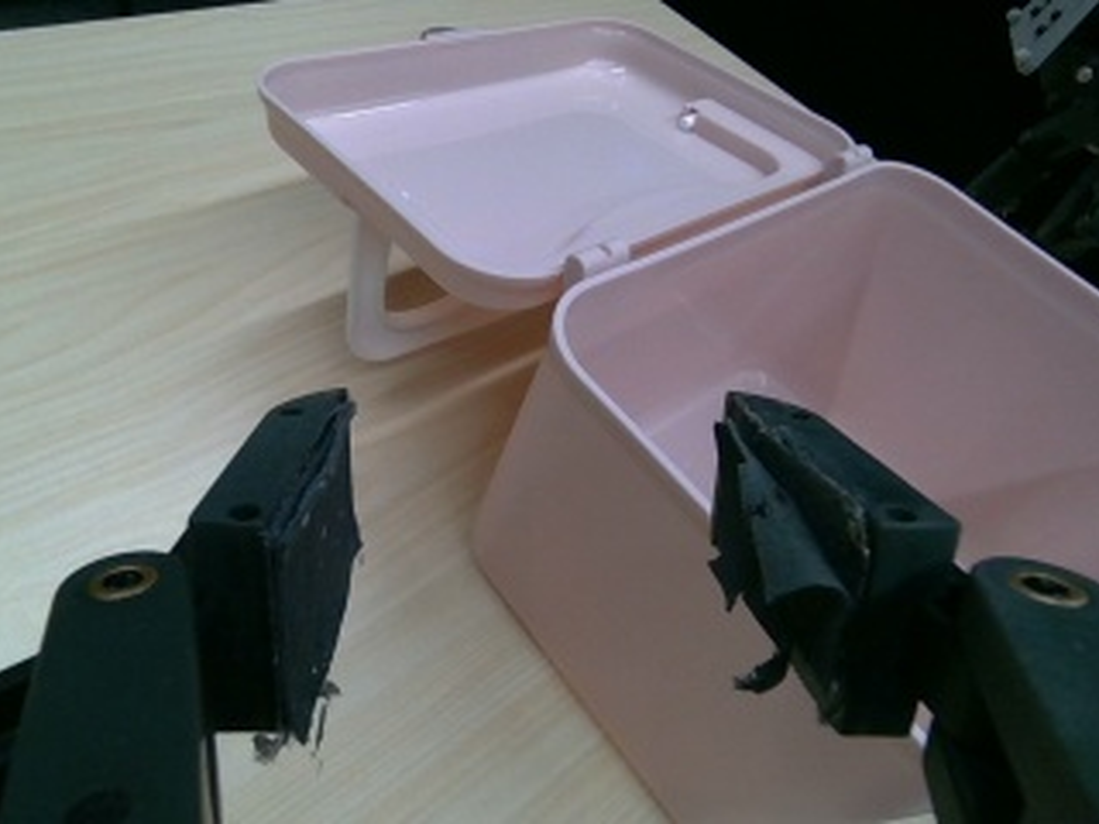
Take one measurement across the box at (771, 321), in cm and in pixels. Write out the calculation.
Physical size ~ 23.5 cm
Endpoints: (474, 525), (958, 194)
Apparent size = sqrt((958 - 474)**2 + (525 - 194)**2) = 586 px
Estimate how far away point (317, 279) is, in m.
0.365
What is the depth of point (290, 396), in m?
0.321
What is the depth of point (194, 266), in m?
0.353
